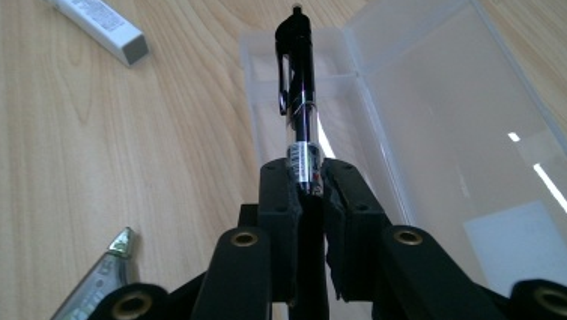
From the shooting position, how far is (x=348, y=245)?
0.07 m

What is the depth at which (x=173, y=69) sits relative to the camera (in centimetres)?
22.1

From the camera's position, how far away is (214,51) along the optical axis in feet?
0.76

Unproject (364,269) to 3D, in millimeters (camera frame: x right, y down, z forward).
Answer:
(19, 25, 75)

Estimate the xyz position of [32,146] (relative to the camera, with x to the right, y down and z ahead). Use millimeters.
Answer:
(-147, -8, 188)

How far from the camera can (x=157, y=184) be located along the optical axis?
0.18 metres

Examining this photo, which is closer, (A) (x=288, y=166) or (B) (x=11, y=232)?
(A) (x=288, y=166)

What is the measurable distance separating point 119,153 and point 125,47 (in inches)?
2.73

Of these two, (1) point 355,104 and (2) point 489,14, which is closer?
(1) point 355,104

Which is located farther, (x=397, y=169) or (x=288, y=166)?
(x=397, y=169)

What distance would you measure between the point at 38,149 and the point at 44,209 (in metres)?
0.04

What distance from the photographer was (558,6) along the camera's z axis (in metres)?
0.29

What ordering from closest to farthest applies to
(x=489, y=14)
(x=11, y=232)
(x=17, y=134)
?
(x=11, y=232), (x=17, y=134), (x=489, y=14)

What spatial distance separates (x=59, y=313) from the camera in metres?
0.14

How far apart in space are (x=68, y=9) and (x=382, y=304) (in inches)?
10.04

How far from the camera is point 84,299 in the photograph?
0.14 m

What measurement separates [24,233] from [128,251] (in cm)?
5.7

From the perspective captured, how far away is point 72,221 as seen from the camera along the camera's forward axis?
0.562 ft

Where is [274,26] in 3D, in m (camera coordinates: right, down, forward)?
(-0.007, -0.102, 0.248)

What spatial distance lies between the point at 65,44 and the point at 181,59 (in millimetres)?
81

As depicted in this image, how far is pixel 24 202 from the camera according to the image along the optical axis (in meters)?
0.17

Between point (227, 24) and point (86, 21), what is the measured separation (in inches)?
3.70

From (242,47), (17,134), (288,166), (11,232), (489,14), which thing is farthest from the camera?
(489,14)
